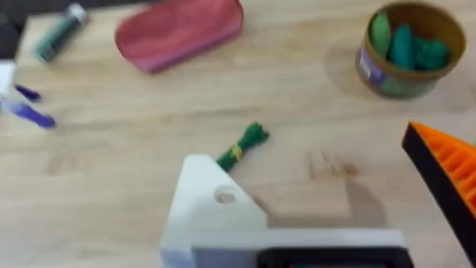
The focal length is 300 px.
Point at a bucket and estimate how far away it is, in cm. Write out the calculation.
Location: (400, 83)
Edge pixels: (394, 97), (428, 3)
Apparent span = sqrt((428 - 394)**2 + (97 - 3)**2) = 100 px
Physical span ~ 15.1 cm
Depth = focal length * physical span / apparent span = 300 * 15.1 / 100 = 45.3 cm
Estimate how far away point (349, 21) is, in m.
0.59
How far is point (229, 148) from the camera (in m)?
0.50
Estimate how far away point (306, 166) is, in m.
0.48
